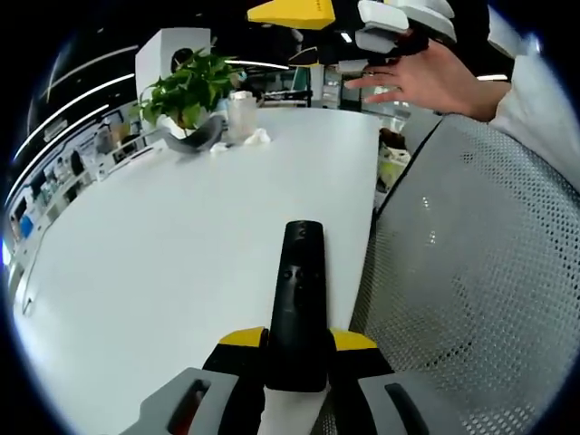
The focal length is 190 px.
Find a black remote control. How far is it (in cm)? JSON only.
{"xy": [299, 330], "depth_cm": 10.3}
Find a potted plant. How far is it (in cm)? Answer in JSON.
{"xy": [186, 95], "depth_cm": 34.8}
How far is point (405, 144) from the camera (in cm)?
98.0
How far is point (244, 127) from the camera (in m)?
0.438
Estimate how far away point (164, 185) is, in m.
0.308
